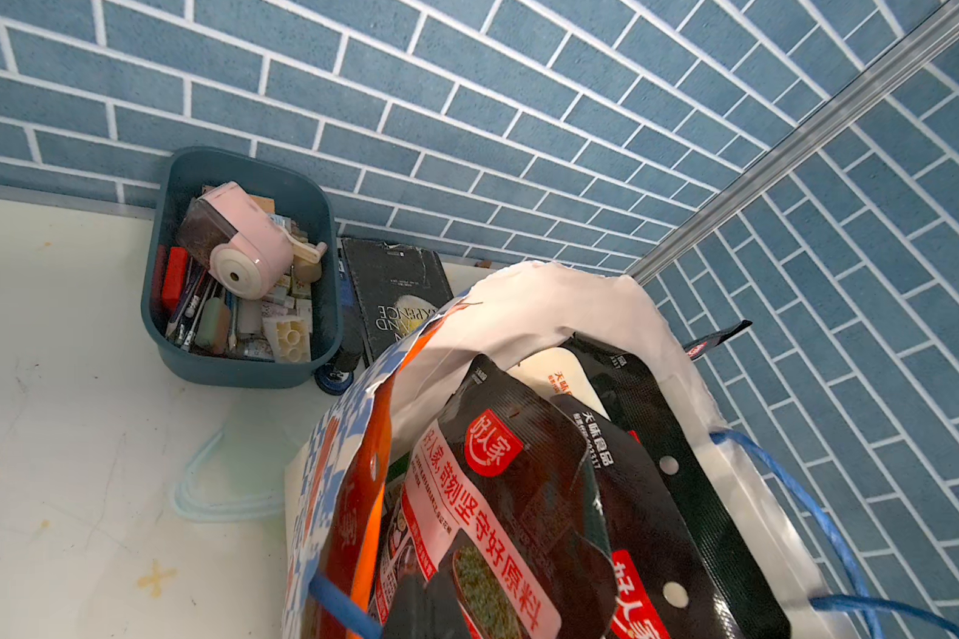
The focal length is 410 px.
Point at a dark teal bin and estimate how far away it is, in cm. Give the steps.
Pixel: (201, 166)
Opposite edges: (232, 386), (262, 161)
Span in pixels = √((262 - 232)² + (386 - 161)²) = 227 px
Physical span ≈ 23.9 cm
Depth = focal length × physical span / span in pixels = 410 × 23.9 / 227 = 43.2 cm
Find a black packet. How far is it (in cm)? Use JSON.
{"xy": [638, 411], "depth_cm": 23.3}
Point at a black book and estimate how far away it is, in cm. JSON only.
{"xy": [395, 272], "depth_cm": 52.7}
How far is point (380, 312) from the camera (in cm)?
48.3
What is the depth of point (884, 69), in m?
0.545
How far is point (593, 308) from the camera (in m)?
0.233
